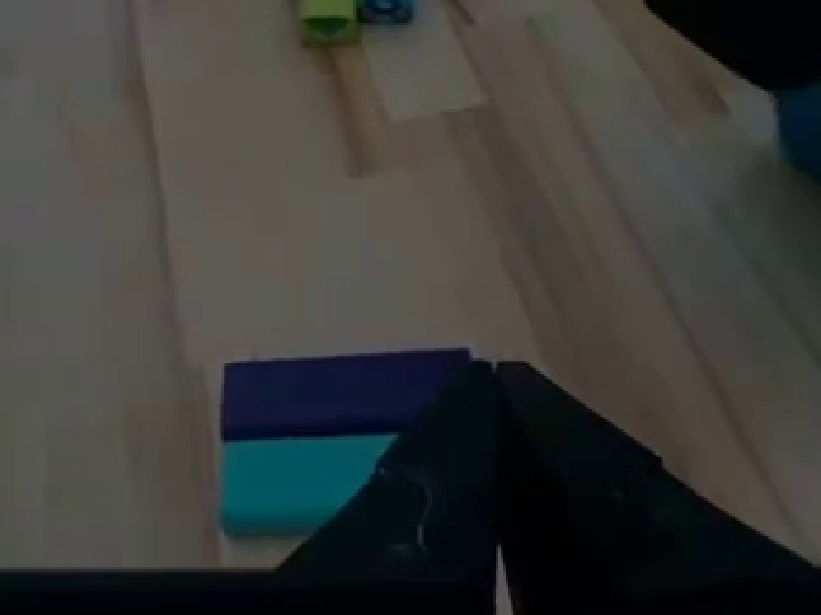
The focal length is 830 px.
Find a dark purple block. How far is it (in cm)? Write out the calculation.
Pixel: (336, 395)
Opposite edges: (343, 356), (348, 432)
Size in the image = √((348 - 343)² + (432 - 356)²) = 76 px
Physical size ≈ 2.4 cm
Distance = focal length · physical size / size in the image = 830 · 2.4 / 76 = 26.2 cm
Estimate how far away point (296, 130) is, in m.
0.333
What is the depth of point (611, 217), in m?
0.308
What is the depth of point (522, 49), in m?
0.366
